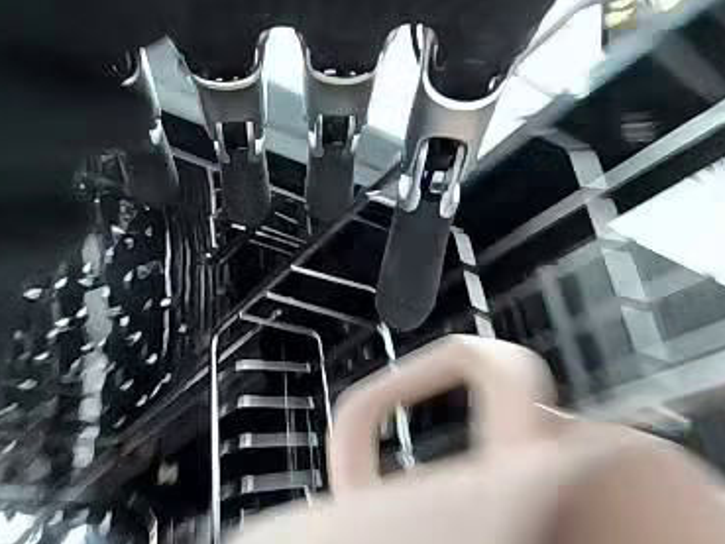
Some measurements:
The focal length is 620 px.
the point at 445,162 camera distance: 0.130 m
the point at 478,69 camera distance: 0.099 m
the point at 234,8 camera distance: 0.072 m
